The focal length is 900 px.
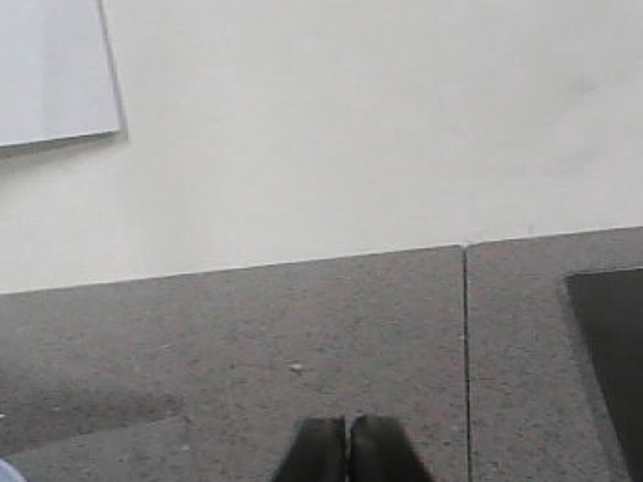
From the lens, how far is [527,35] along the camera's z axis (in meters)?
0.585

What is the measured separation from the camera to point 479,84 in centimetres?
59.9

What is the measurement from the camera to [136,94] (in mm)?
640

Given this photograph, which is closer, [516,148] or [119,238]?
[516,148]

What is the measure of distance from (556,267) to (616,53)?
14.4 centimetres

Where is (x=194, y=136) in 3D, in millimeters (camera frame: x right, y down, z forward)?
(-89, -74, 643)

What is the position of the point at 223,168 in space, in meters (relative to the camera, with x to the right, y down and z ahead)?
(-0.069, -0.051, 0.646)

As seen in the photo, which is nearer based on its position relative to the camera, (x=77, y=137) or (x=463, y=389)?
(x=463, y=389)

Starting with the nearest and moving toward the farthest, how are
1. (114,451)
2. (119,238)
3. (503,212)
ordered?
(114,451) → (503,212) → (119,238)

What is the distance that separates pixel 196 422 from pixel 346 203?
0.249 meters

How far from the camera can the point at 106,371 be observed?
0.512 m

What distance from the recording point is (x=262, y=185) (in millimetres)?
645

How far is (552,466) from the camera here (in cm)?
34.7

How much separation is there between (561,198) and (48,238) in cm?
37.5

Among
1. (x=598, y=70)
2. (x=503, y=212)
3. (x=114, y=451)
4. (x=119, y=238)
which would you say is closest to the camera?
(x=114, y=451)

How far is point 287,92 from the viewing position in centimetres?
62.2

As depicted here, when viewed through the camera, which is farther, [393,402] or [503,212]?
[503,212]

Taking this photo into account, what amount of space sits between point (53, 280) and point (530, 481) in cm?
45.6

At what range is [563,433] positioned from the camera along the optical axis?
368 millimetres

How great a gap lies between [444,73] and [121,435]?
31.8 centimetres

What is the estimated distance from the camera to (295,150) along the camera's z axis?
63.4 centimetres

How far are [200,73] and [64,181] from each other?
0.132m

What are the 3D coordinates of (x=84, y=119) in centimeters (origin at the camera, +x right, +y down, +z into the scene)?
(-16.5, -8.5, 64.4)
